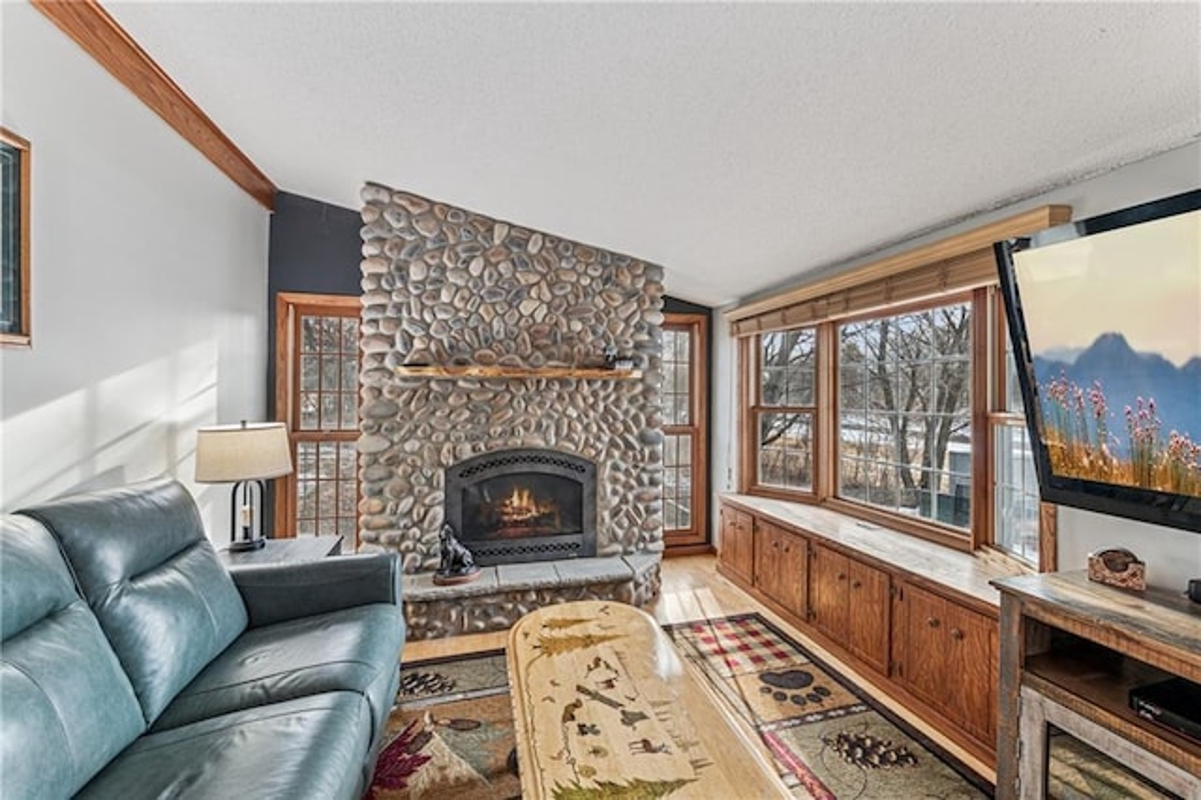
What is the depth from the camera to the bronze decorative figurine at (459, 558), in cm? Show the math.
Edges: (447, 523), (447, 586)
Physical size across the view ≈ 38.1 cm
Apparent size = 586 − 523 = 63 px
Focal length ≈ 560 px
Distance from the camera = focal length × physical size / apparent size = 560 × 38.1 / 63 = 338.7 cm
